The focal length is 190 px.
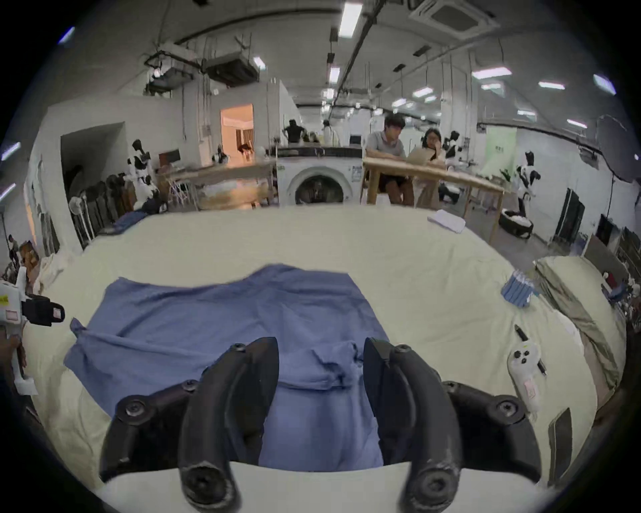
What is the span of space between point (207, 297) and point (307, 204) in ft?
3.736

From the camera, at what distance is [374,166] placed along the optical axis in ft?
3.906

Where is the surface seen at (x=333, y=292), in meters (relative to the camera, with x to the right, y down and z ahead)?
(0.022, 0.063, 0.329)

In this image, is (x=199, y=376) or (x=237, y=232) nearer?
(x=199, y=376)

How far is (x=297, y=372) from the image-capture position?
8.51 inches

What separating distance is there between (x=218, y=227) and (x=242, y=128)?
6209mm

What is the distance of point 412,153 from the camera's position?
143.1cm

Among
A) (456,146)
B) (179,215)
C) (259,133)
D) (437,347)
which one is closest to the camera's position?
(437,347)

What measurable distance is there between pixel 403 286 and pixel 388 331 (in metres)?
0.128

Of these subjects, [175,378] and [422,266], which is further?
[422,266]

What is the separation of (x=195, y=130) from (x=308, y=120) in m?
4.266

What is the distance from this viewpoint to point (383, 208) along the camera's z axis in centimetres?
82.5

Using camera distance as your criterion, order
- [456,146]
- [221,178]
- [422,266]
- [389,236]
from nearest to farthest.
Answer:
[422,266], [389,236], [221,178], [456,146]

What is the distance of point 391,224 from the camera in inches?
26.01

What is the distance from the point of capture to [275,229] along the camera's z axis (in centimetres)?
61.8

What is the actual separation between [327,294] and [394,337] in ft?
0.442

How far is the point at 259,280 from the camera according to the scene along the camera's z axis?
32.3 cm

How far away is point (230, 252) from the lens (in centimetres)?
48.8

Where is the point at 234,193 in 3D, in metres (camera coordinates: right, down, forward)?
(-0.864, -0.637, 1.719)

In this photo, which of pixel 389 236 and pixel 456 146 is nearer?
pixel 389 236

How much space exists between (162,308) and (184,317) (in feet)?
0.220

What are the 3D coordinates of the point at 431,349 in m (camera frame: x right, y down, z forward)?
(0.176, 0.146, 0.244)

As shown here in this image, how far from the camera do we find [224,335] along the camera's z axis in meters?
0.255
